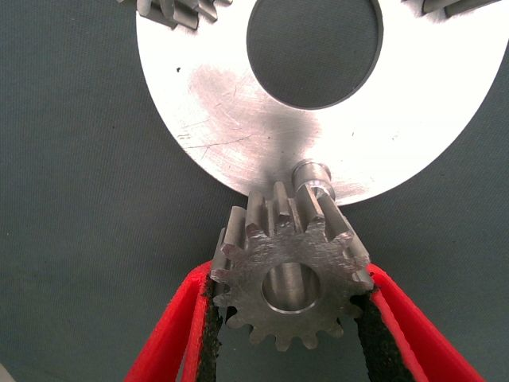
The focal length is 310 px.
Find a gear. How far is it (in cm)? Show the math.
Position in the image: (294, 255)
Edges: (229, 306), (351, 228)
Apparent span = √((351 - 229)² + (306 - 228)²) = 145 px
True span ≈ 3.7 cm
Depth = focal length × true span / apparent span = 310 × 3.7 / 145 = 7.9 cm
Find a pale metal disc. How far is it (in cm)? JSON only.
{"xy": [430, 79], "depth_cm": 11.5}
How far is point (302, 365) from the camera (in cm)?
18.0
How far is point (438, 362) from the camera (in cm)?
6.1
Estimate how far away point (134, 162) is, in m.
0.148
